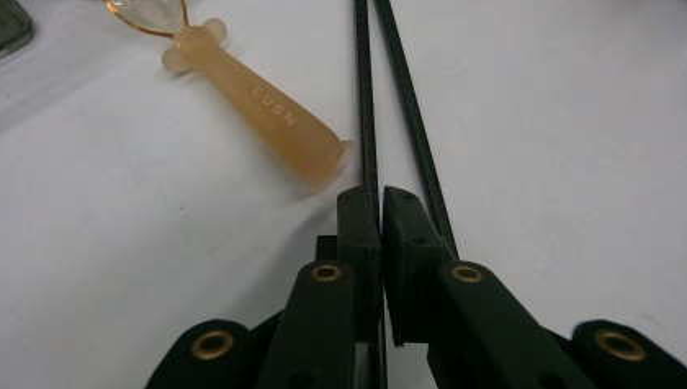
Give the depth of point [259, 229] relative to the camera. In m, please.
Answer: 0.112 m
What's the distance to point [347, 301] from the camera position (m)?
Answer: 0.062 m
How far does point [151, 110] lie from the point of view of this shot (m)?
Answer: 0.128 m
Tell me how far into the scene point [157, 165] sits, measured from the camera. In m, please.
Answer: 0.119 m
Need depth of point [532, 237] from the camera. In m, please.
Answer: 0.117 m
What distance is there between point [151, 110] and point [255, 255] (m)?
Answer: 0.068 m
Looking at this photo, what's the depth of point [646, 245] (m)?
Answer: 0.119 m
